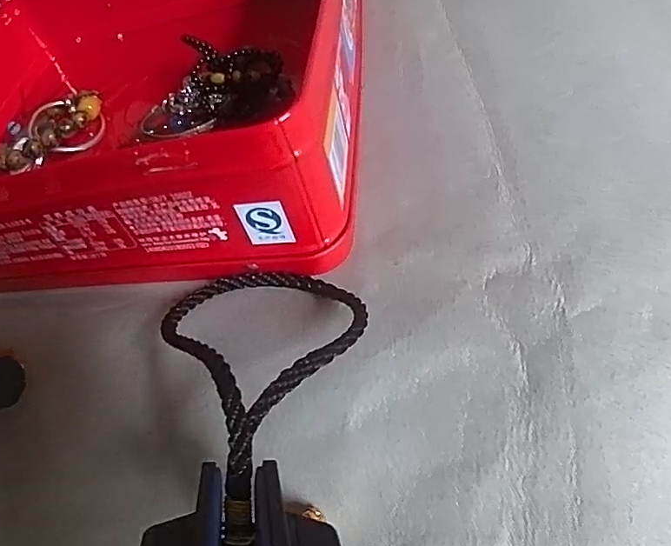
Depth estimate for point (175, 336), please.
Approximately 0.181 m.
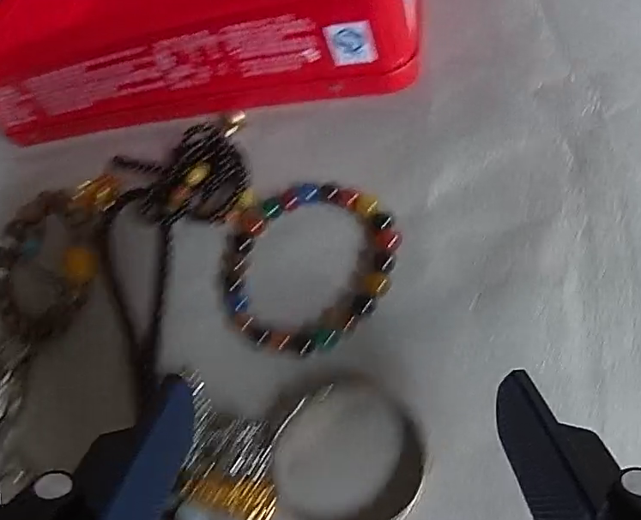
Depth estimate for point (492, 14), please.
Approximately 0.214 m.
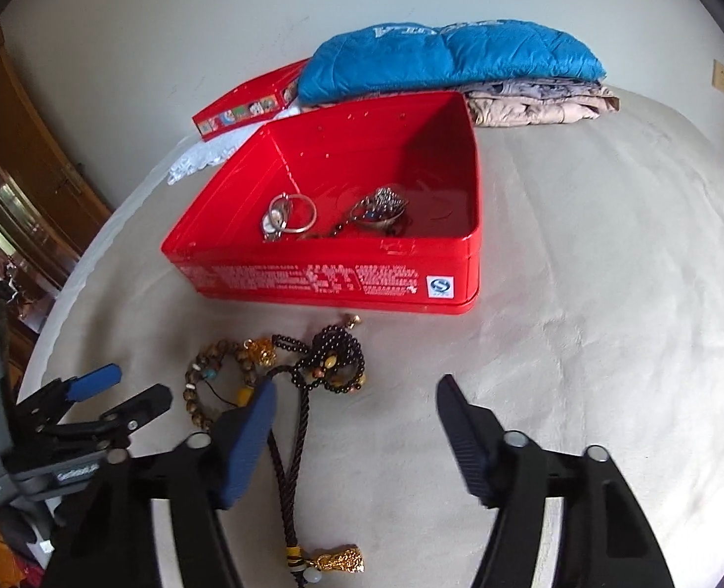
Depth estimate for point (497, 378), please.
Approximately 0.160 m.
